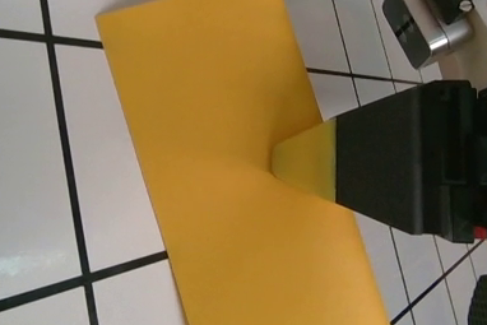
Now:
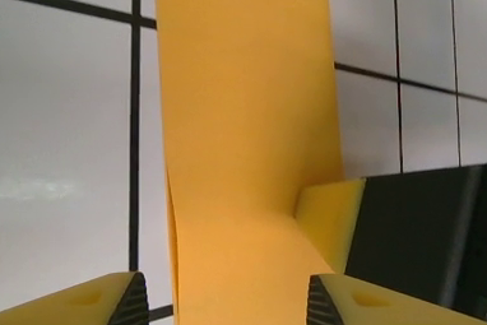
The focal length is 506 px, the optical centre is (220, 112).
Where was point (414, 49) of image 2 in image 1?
[356, 52]
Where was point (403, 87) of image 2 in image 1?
[354, 79]
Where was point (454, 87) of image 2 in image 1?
[389, 75]
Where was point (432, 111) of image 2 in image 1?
[377, 94]
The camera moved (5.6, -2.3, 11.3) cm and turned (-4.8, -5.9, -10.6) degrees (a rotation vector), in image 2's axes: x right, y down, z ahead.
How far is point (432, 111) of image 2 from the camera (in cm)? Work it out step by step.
Match in image 1: (377, 94)
Lens distortion: small
With the camera's turn undone = (377, 94) rotated by (4.8, 5.9, 10.6) degrees = (441, 86)
Disparity in y = 86 - 111 = -25 px
Pixels from centre = 86 - 112 = -26 px
Depth = (focal length * move down - pixels from centre * move ahead) / disparity = (506 * (-2.3) - (-26) * 11.3) / (-25) = (-1163.8 - (-293.8)) / (-25) = -870 / (-25) = 34.8 cm
